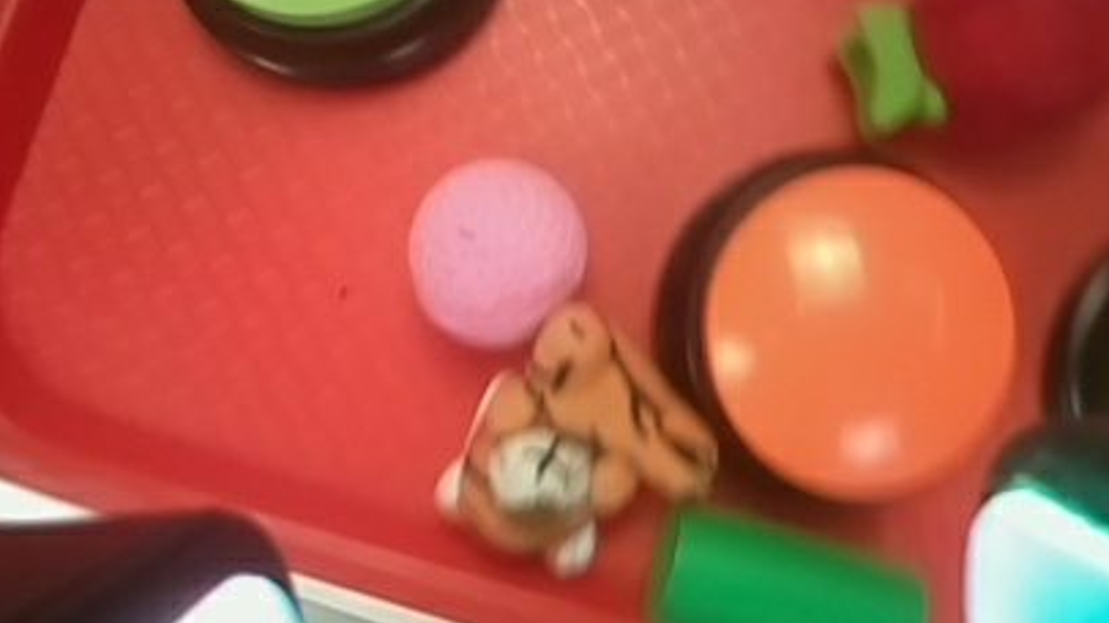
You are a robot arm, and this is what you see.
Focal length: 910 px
**Question:** The red tray near 159,310 would linger in the frame longest under a pan in which direction, left or right?
**Answer:** left

**Question:** Which side edge of the image, left or right, would the red tray near 159,310 reach first if pushed sideways along the shortest route out?
**Answer:** left

